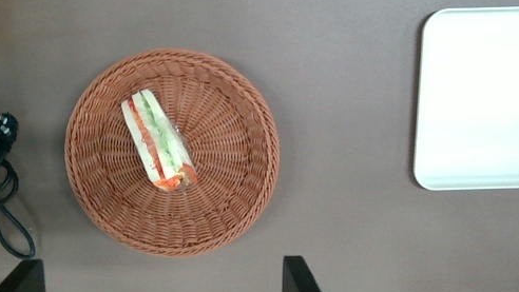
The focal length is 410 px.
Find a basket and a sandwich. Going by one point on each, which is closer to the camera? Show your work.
Basket: at (222, 115), depth: about 58.9 cm
Sandwich: at (166, 159), depth: about 49.4 cm
Comparison: 49.4 < 58.9
Closer to the camera: sandwich
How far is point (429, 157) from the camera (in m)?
0.612
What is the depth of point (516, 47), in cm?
57.9
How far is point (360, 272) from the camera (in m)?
0.651
